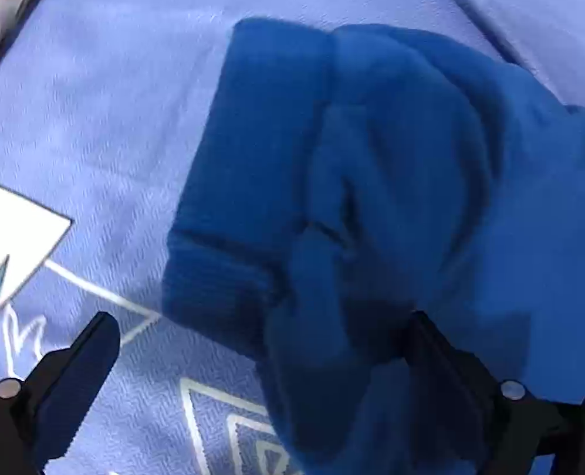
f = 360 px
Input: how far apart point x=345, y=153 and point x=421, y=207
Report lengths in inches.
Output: Approx. 1.1 inches.
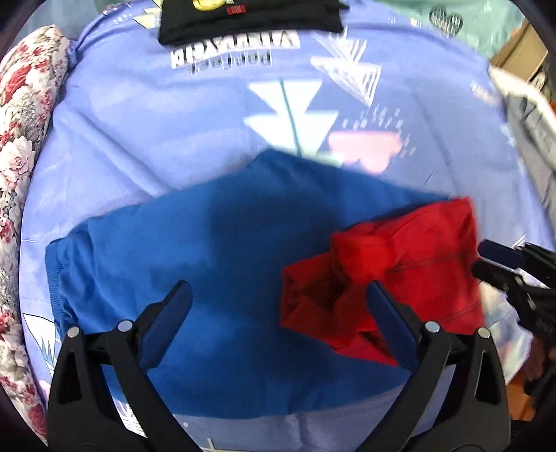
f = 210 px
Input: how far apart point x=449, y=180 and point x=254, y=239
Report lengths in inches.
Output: Approx. 9.1 inches.
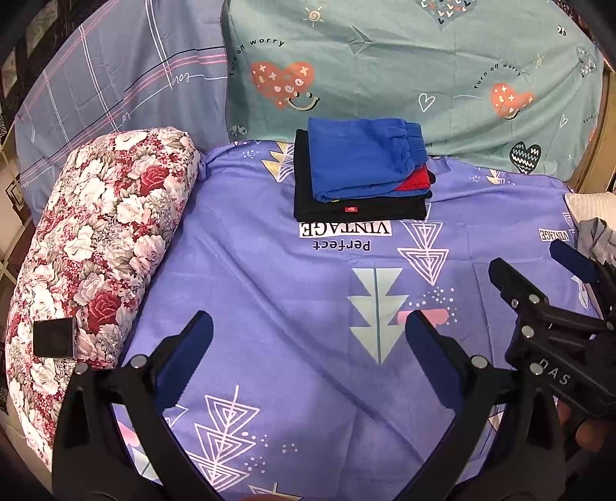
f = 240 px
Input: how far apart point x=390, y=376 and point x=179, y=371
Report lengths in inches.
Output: Approx. 11.9 inches.
